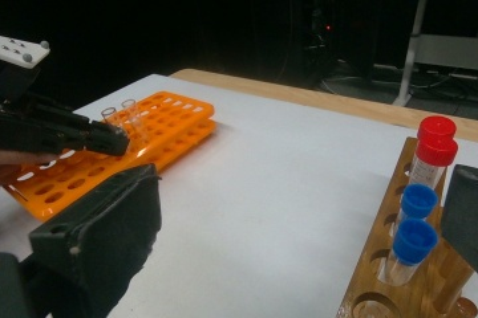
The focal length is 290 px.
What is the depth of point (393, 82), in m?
1.92
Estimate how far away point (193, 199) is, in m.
0.34
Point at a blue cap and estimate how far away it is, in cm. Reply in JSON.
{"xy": [416, 235], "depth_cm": 12.9}
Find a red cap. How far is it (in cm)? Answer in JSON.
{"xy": [436, 151], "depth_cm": 16.3}
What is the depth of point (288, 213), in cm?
30.6
